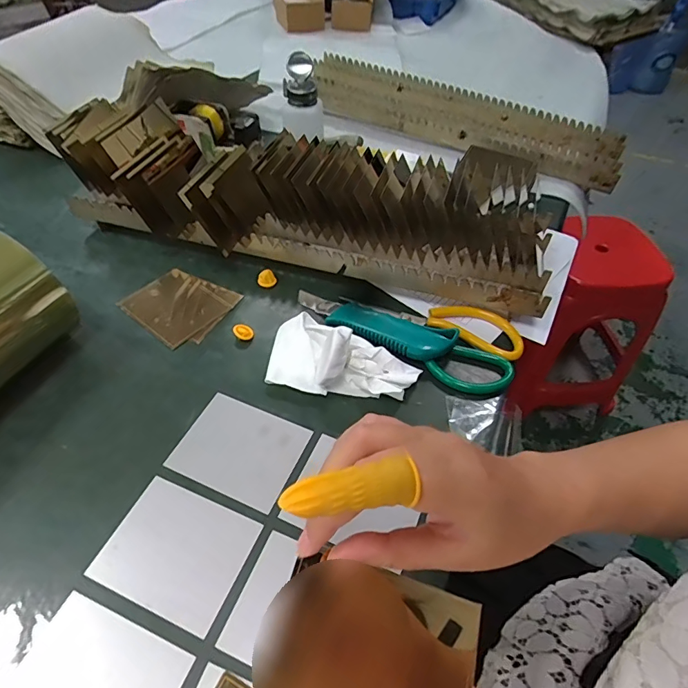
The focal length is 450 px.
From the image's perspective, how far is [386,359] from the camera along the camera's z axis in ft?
1.416

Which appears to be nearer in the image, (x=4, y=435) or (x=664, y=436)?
(x=664, y=436)

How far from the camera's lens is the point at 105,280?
0.510 m

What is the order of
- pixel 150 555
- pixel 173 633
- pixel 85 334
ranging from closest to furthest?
pixel 173 633, pixel 150 555, pixel 85 334

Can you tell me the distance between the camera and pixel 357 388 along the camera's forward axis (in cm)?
42.3

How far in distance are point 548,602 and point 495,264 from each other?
321 millimetres

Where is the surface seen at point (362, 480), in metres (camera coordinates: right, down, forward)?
(0.008, 0.055, 0.182)

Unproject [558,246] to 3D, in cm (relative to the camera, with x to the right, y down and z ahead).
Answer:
(26.7, -12.1, 56.0)

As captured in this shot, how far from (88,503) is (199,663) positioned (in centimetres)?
14.6

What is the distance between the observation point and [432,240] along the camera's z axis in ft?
1.590

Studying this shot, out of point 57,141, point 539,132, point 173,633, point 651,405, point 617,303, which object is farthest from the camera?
point 651,405

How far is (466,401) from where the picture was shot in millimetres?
416

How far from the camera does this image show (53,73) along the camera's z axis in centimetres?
62.9

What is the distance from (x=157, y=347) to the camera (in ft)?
1.469

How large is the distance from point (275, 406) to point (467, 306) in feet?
0.751

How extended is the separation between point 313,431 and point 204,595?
14.6 cm

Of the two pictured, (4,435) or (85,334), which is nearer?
(4,435)

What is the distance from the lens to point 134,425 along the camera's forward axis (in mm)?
391

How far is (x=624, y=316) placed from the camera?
104.3cm

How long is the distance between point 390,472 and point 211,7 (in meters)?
1.402

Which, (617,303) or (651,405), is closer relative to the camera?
(617,303)

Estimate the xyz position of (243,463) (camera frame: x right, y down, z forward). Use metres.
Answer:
(-0.084, 0.100, 0.377)

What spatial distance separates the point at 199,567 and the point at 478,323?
0.349m
